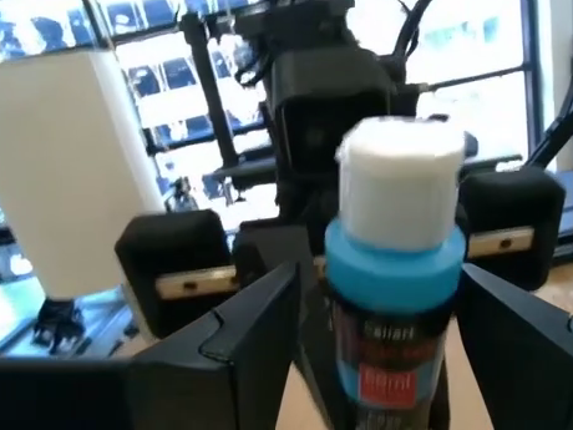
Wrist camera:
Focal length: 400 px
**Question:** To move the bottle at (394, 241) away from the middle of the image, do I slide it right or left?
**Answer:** right

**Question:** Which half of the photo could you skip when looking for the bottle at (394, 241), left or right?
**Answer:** left

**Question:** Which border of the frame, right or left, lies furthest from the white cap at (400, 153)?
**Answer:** left

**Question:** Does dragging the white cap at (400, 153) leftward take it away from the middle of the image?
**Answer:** no

